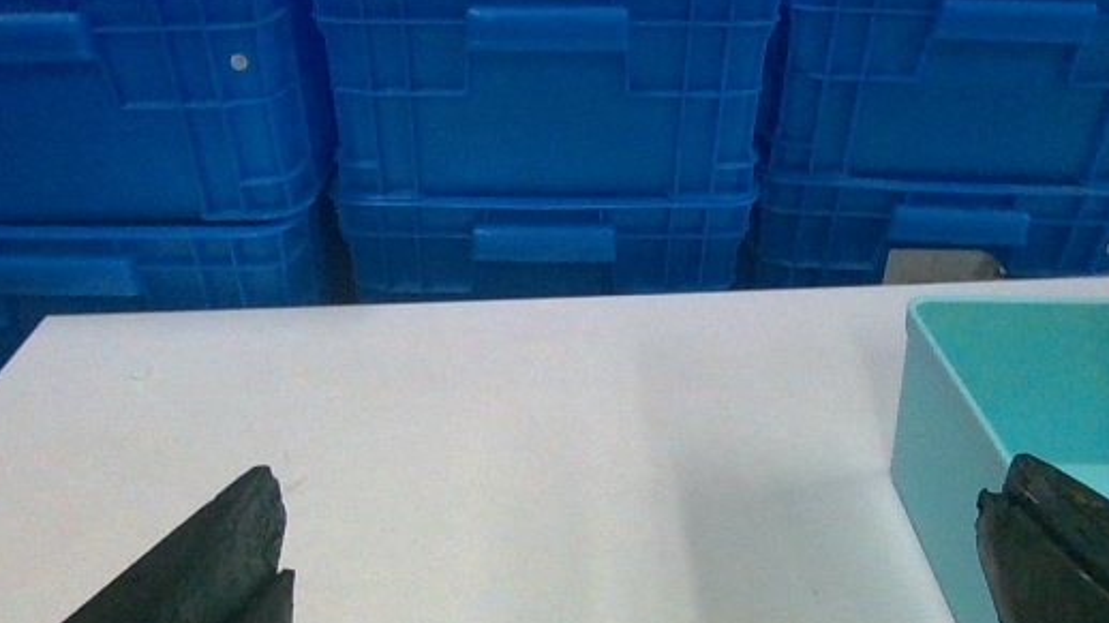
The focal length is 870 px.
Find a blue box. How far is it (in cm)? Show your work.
Pixel: (574, 80)
Opposite edges: (329, 45), (768, 42)
Size in the image = √((768 - 329)² + (45 - 42)²) = 439 px
Real size ≈ 28.8 cm
Distance from the camera = focal length · real size / size in the image = 870 · 28.8 / 439 = 57.1 cm
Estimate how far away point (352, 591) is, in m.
0.387
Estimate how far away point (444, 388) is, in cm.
51.7
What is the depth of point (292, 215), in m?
0.584
